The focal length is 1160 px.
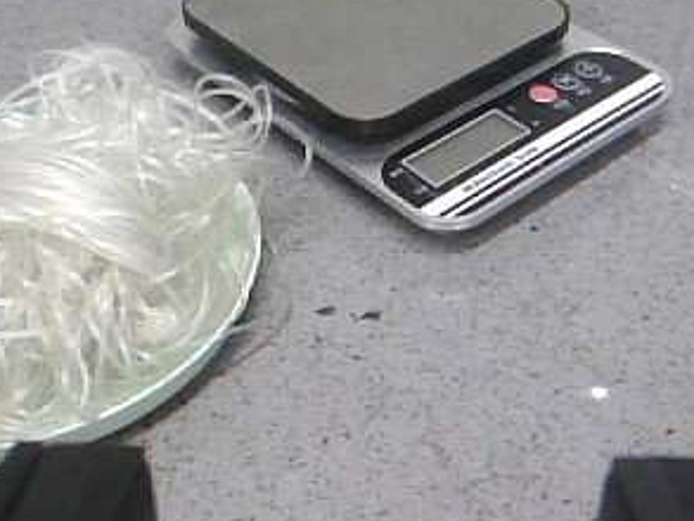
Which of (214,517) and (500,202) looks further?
(500,202)

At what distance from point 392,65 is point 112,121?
0.130m

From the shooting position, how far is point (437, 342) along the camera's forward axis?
42.0 cm

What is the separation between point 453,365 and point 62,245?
0.140 m

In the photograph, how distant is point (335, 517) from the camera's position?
14.44 inches

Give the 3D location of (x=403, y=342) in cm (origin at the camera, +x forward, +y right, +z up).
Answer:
(42.1, 2.1, -3.0)

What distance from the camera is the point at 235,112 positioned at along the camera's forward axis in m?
0.514

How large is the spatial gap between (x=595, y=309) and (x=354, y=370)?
94mm

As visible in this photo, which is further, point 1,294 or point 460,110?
point 460,110

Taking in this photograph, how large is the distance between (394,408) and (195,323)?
0.243 ft

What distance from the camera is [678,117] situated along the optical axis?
51.7cm

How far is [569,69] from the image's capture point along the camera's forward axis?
50.8 centimetres

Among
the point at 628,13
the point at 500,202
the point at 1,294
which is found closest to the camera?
the point at 1,294

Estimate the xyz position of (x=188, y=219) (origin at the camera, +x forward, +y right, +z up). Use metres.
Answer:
(0.394, -0.054, 0.014)

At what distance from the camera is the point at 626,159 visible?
0.495 m

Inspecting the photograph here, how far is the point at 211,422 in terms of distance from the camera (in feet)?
1.307

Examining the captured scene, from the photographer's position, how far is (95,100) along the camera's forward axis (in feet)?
1.455

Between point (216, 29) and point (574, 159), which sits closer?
point (574, 159)

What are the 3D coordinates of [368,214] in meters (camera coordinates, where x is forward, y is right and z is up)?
(0.475, 0.009, 0.019)

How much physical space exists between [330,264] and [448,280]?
0.154 feet

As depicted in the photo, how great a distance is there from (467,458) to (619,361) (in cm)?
7.0

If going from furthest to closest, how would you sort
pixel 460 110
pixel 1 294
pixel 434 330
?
pixel 460 110 → pixel 434 330 → pixel 1 294

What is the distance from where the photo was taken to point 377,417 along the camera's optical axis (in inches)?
15.59
